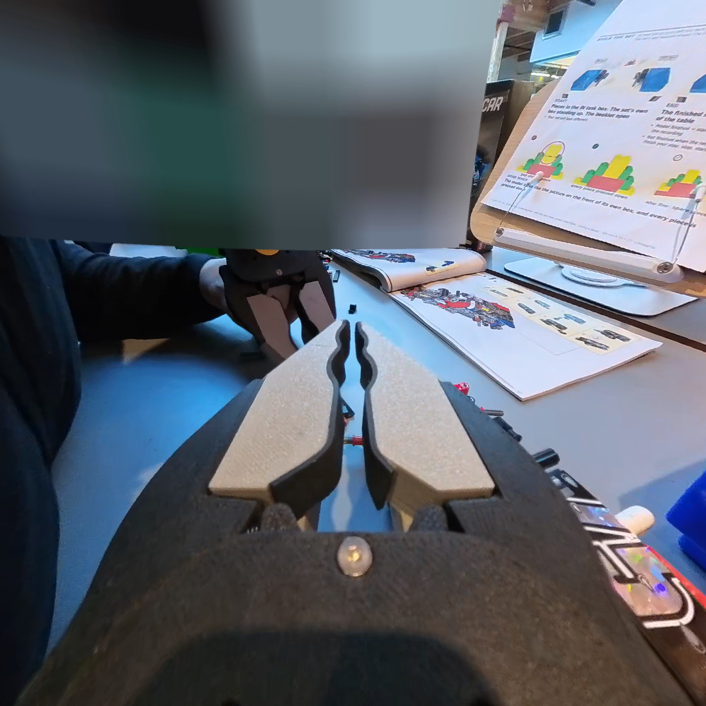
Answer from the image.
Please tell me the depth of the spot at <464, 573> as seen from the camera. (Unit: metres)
0.048 metres.
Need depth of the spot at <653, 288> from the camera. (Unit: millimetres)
It's about 442 millimetres away.
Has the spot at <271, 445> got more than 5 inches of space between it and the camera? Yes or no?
No
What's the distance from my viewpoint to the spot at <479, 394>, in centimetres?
The camera is 26.5 centimetres from the spot at <479, 394>.
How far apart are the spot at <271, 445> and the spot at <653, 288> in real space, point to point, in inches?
It comes to 23.9 inches.
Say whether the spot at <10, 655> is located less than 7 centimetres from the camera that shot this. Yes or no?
No
